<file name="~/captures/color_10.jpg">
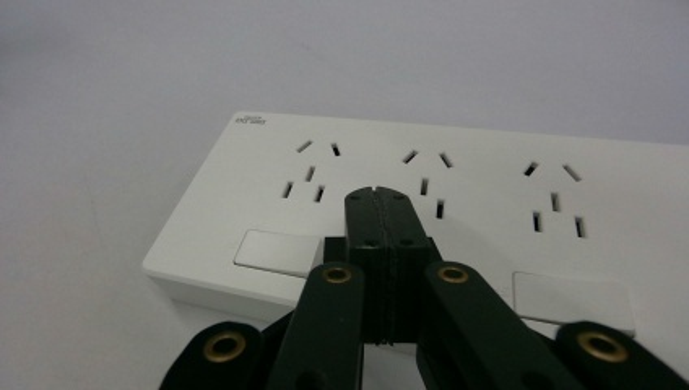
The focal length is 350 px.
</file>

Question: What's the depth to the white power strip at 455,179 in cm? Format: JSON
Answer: {"value_cm": 12.9}

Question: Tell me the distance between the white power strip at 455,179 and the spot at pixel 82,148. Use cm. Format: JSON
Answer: {"value_cm": 20.6}

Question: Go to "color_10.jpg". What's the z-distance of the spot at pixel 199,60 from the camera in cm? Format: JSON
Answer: {"value_cm": 24.7}

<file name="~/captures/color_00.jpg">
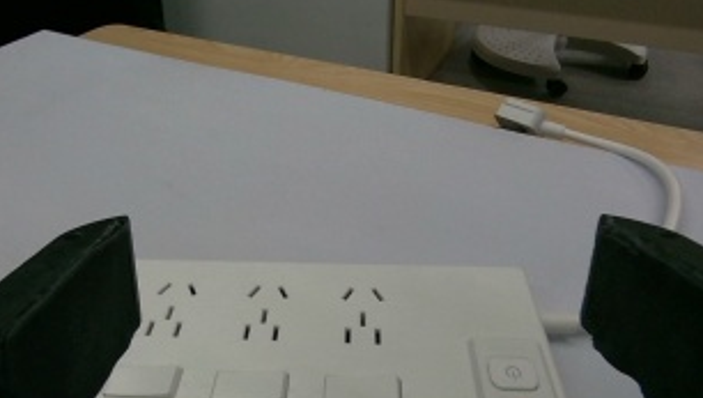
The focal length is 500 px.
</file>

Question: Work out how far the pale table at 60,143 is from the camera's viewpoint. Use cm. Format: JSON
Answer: {"value_cm": 38.6}

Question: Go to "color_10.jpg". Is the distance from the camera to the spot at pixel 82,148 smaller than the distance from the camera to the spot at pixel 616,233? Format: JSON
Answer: {"value": false}

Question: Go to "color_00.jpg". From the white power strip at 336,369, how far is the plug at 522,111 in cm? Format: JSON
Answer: {"value_cm": 27.4}

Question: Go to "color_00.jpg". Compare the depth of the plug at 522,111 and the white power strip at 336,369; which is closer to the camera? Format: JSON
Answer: {"value": "white power strip"}

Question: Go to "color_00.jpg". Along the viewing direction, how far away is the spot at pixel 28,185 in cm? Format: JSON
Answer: {"value_cm": 34.2}

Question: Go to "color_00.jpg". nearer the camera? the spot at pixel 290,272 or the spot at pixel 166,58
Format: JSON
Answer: {"value": "spot at pixel 290,272"}

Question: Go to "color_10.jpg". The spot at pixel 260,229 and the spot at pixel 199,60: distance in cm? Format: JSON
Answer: {"value_cm": 17.8}

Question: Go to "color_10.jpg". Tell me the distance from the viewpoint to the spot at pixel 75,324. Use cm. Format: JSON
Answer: {"value_cm": 13.6}

